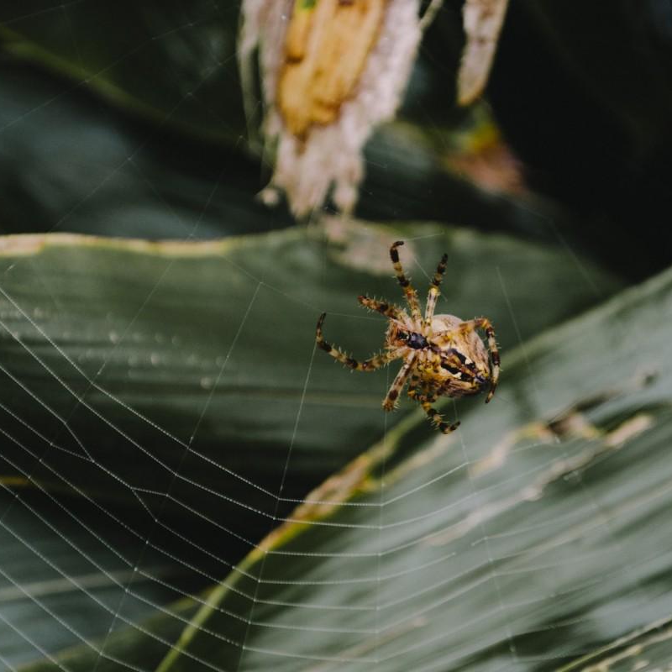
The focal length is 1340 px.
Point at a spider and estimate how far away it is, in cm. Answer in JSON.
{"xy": [427, 348], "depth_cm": 18.1}
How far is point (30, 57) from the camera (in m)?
0.143
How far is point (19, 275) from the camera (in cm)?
14.2
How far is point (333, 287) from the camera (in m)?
0.164
